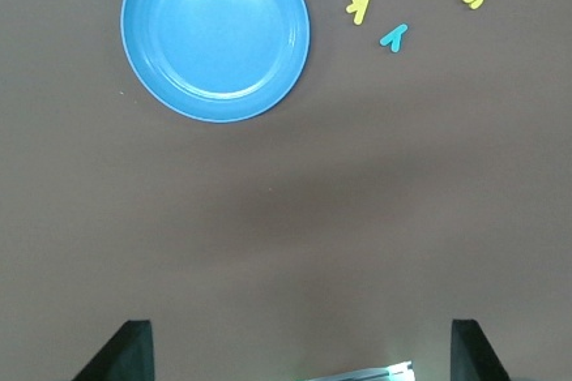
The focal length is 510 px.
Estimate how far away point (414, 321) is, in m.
0.68
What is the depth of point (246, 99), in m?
0.57
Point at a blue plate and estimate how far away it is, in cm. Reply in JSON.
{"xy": [214, 17], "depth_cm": 55.1}
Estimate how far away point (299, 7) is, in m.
0.54
